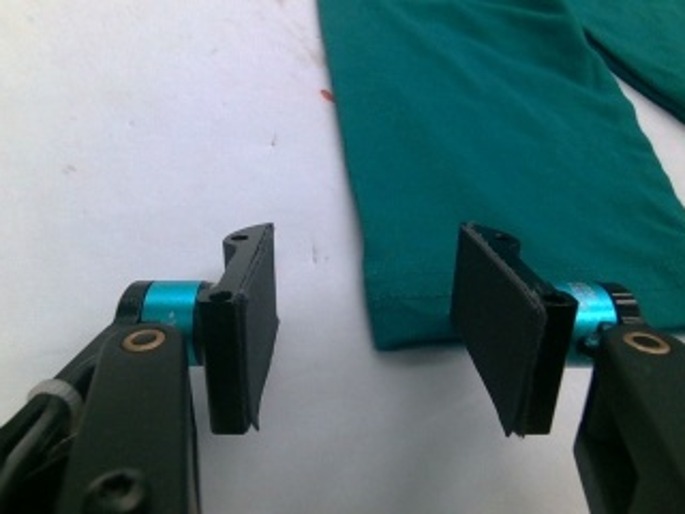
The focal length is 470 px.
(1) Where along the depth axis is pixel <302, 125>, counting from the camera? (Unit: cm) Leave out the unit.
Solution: 15.4
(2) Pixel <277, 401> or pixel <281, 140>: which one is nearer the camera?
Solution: pixel <277, 401>
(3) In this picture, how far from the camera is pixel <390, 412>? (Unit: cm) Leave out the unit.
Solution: 10.7
